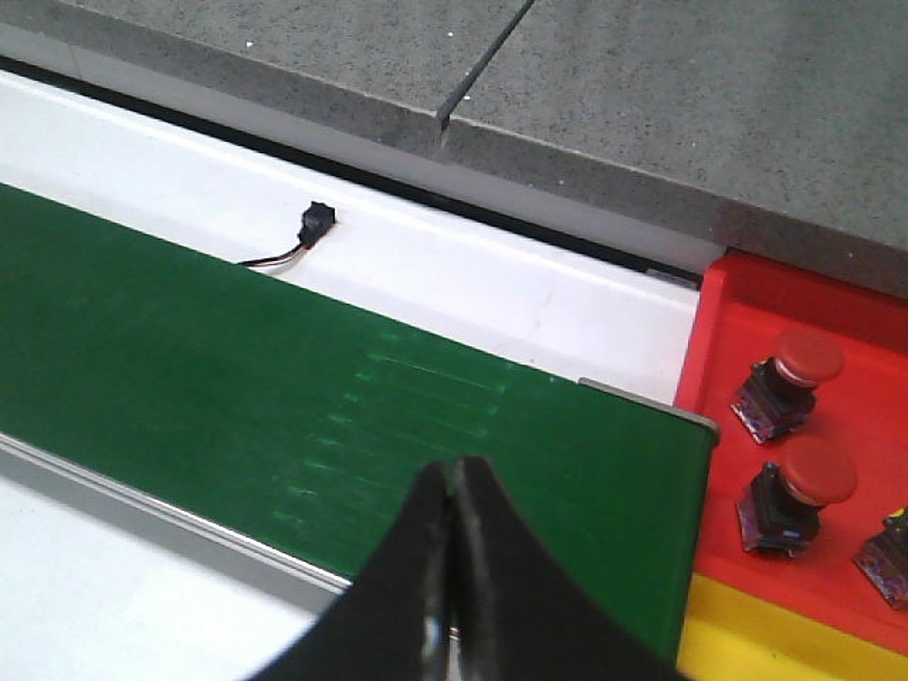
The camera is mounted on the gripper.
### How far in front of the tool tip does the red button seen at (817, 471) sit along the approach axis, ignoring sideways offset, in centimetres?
about 20cm

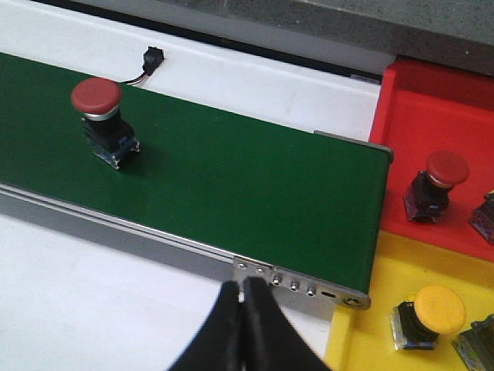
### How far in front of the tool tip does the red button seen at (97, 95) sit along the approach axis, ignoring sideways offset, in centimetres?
about 24cm

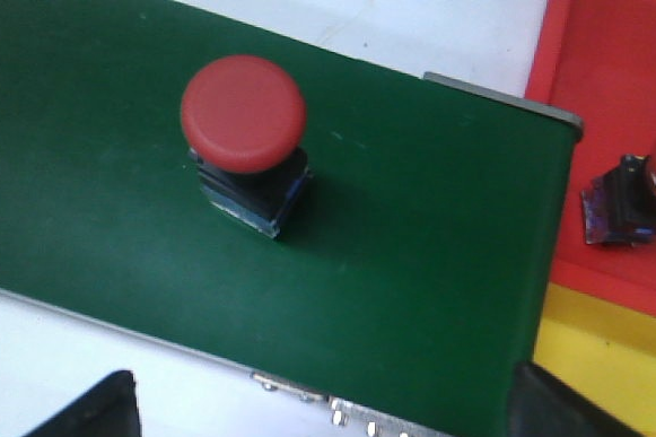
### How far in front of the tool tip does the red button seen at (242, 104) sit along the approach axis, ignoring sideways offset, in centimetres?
about 8cm

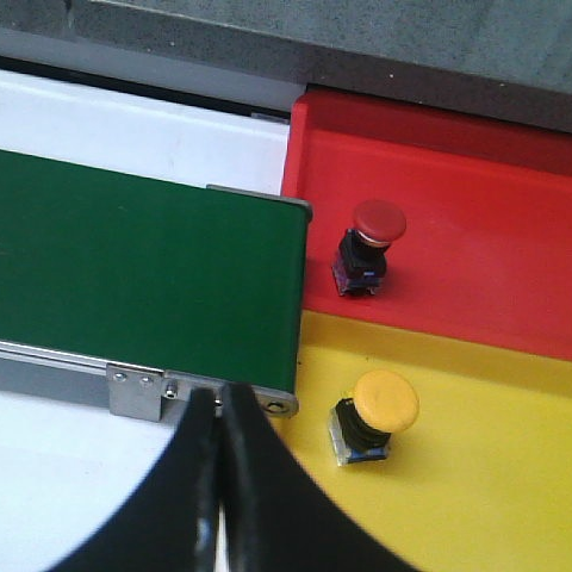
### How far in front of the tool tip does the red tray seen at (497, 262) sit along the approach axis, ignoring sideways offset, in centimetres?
about 37cm

